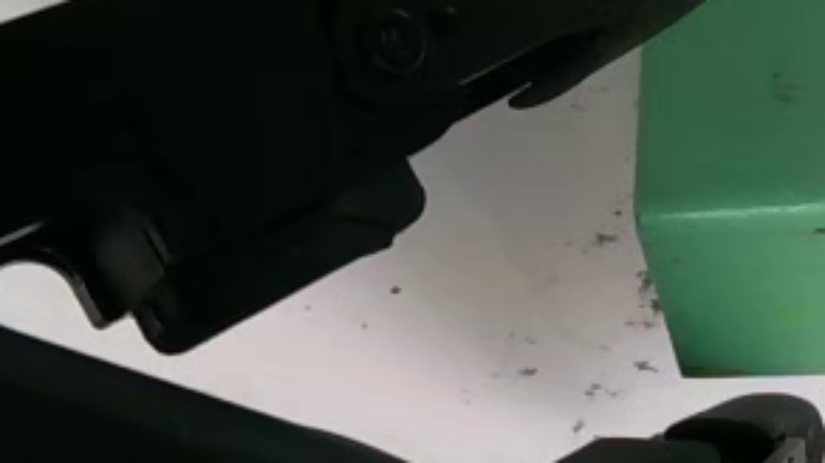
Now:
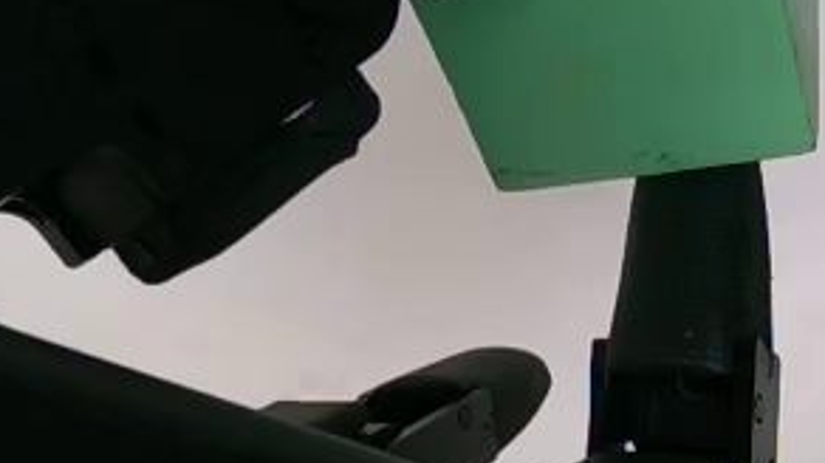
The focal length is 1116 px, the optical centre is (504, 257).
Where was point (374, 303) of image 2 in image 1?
out of view
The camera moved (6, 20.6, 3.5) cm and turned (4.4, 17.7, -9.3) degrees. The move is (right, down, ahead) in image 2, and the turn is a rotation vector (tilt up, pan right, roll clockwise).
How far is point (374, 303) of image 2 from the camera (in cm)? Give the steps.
Same point in image 1: out of view, so can't triangulate
Estimated depth ≈ 44.1 cm
